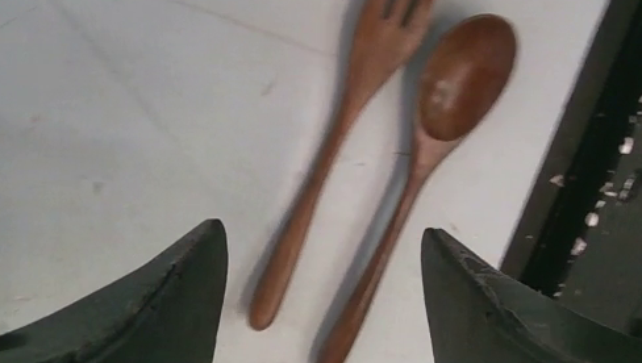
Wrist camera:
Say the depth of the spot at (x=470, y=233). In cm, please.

It's 23.7 cm away.

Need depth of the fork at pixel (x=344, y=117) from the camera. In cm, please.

Estimated at 21.2 cm.

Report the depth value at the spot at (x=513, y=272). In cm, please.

Approximately 24.8 cm.

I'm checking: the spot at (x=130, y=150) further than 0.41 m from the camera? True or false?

False

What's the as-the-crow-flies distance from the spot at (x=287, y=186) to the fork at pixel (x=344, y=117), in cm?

They're about 3.6 cm apart.

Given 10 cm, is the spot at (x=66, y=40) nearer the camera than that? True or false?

False

